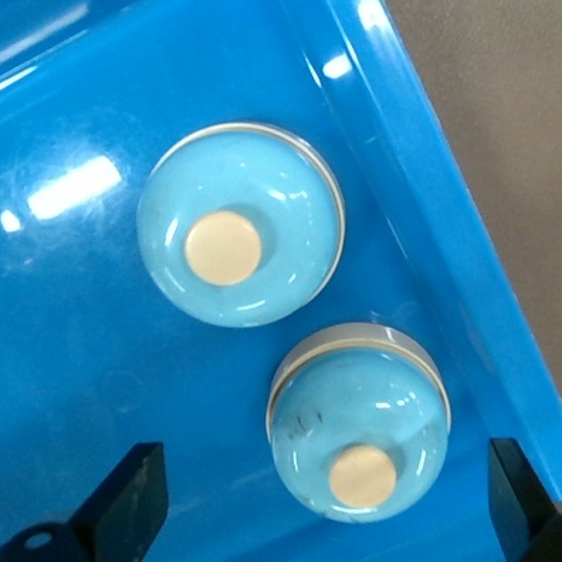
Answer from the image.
- Determine how far the end effector tips are from the blue bell. I need it in cm. Roughly is fine.
= 1
